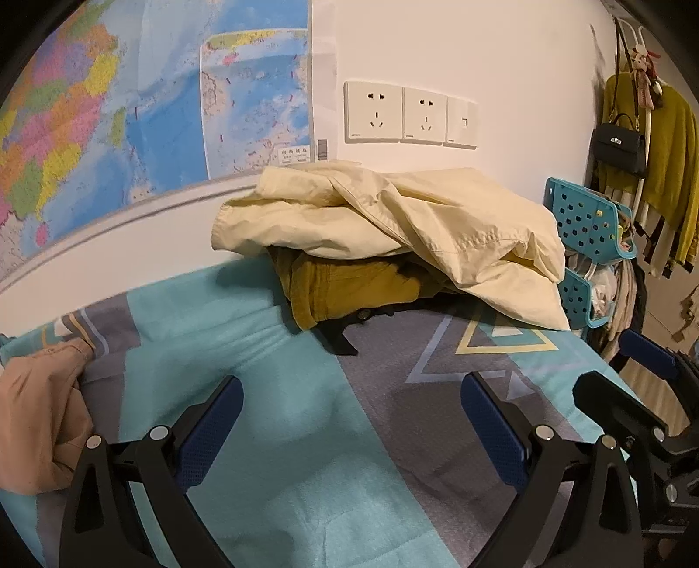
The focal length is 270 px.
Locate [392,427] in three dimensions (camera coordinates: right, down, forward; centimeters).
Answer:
(4.0, 12.5, 23.2)

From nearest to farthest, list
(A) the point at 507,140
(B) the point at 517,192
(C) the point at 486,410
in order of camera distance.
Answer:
(C) the point at 486,410 → (A) the point at 507,140 → (B) the point at 517,192

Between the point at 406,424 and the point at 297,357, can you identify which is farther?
the point at 297,357

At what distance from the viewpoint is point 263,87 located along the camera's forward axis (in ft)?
0.767

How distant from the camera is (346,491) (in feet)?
0.563

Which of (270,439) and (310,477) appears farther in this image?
(270,439)

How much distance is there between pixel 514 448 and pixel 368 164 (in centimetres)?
36.6

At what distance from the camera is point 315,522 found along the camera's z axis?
14.6 centimetres

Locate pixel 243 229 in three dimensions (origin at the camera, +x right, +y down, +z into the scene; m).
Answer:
(-0.096, -0.060, 0.221)

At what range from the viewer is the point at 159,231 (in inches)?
10.78

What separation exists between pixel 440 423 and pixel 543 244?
25.5 centimetres

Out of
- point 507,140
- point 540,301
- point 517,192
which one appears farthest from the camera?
point 517,192

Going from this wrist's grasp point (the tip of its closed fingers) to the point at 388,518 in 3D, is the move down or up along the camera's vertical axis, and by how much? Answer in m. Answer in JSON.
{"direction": "down", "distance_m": 0.134}

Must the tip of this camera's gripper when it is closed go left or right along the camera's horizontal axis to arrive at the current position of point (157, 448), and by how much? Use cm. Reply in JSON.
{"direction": "left", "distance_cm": 5.4}

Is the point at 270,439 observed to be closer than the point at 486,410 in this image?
No

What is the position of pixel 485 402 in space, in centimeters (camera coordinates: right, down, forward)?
(4.9, 3.8, 8.3)

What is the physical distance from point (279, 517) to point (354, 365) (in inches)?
7.22

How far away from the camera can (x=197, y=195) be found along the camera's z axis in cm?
27.5

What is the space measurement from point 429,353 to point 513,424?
0.805 feet

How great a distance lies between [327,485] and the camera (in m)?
0.176

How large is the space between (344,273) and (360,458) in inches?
7.40

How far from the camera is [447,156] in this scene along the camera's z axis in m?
0.377

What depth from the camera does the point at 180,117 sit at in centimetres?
21.2

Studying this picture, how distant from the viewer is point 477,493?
16.9cm

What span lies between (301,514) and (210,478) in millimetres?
84

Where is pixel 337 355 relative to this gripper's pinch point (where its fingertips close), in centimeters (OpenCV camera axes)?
(-1.6, 3.5, 17.9)

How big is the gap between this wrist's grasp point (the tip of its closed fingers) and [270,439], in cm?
14.4
